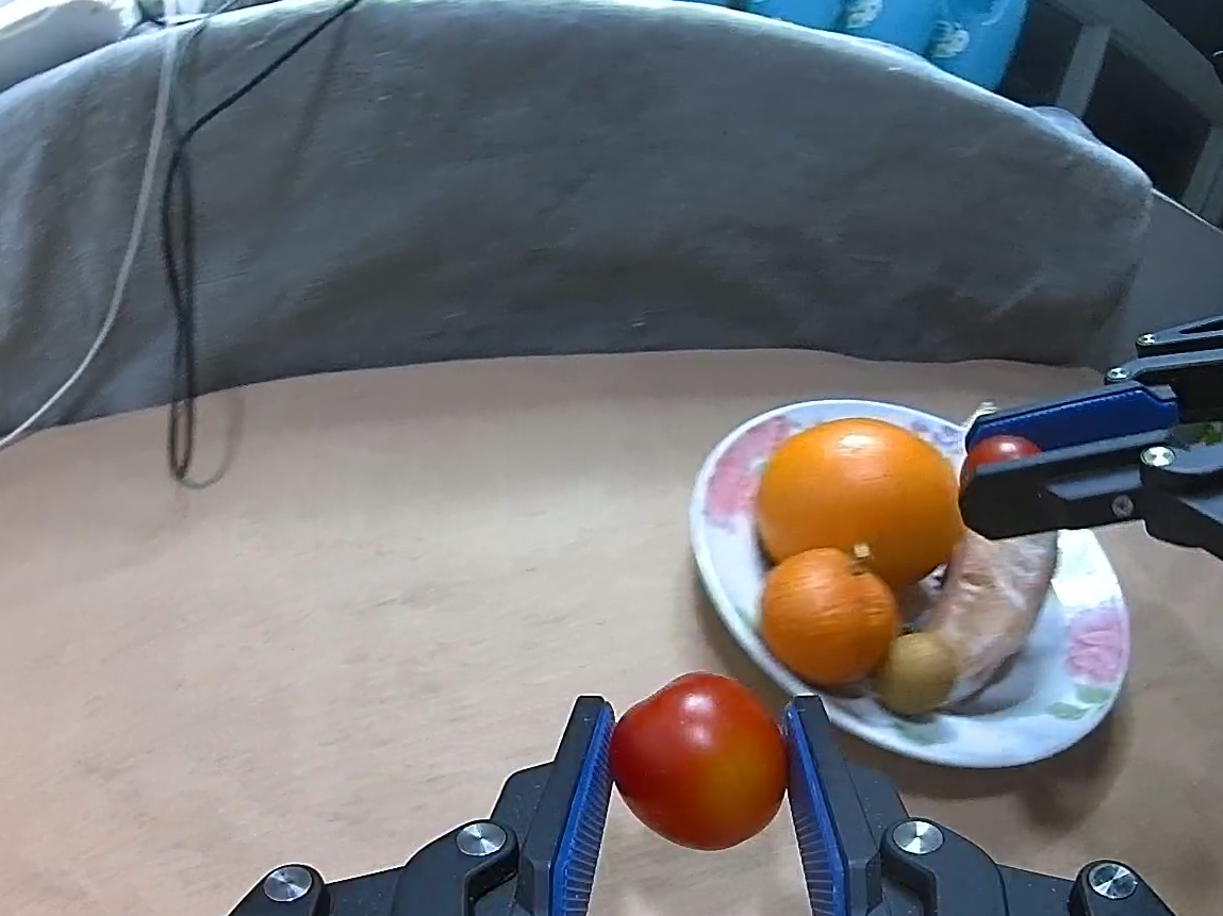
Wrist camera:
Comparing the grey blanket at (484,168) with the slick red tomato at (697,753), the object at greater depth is the grey blanket.
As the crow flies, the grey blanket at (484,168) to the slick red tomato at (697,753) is 26.1 centimeters.
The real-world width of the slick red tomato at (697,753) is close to 3.0 centimeters.
